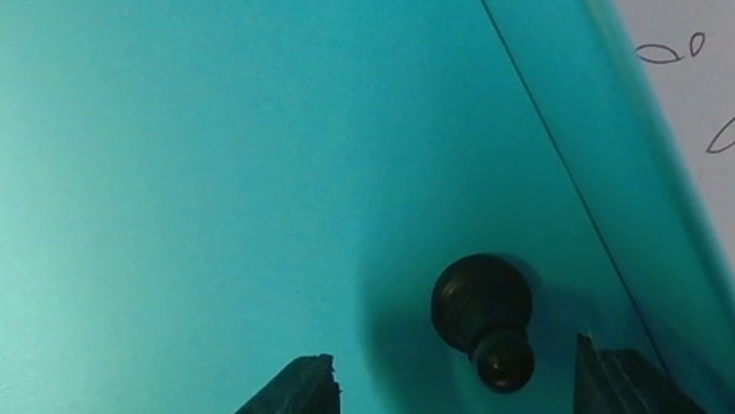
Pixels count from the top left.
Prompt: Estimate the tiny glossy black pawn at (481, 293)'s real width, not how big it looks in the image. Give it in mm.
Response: 15 mm

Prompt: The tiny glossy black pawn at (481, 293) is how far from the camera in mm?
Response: 106 mm

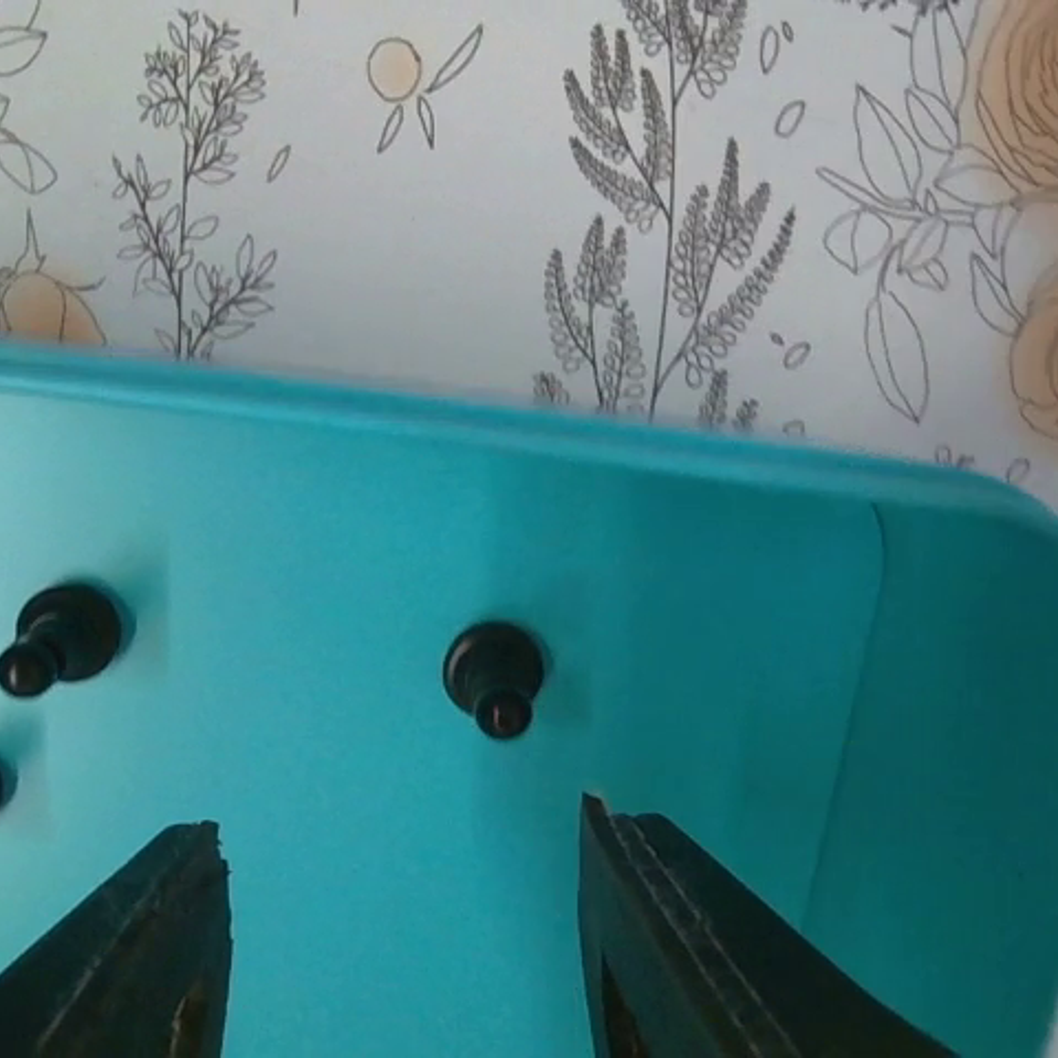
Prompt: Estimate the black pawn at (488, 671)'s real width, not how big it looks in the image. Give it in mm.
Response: 15 mm

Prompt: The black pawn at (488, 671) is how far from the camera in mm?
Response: 142 mm

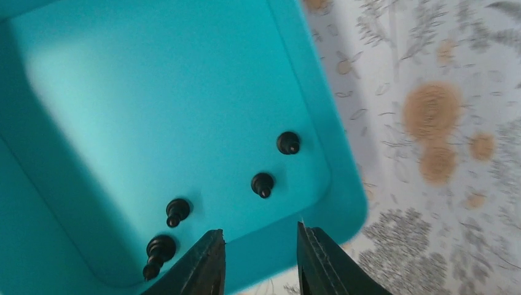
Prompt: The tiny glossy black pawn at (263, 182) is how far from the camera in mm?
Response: 182 mm

